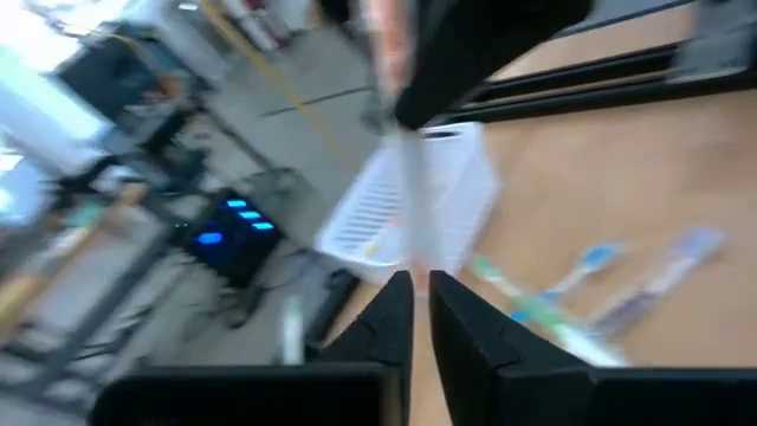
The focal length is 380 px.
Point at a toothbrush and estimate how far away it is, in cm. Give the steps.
Pixel: (694, 247)
Endpoints: (597, 332), (715, 229)
Size in the image = √((715 − 597)² + (332 − 229)²) = 157 px
True size ≈ 11.9 cm
Distance = focal length × true size ÷ size in the image = 380 × 11.9 ÷ 157 = 28.8 cm
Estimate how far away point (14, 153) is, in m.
2.919
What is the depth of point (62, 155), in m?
3.106
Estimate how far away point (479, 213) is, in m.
0.427
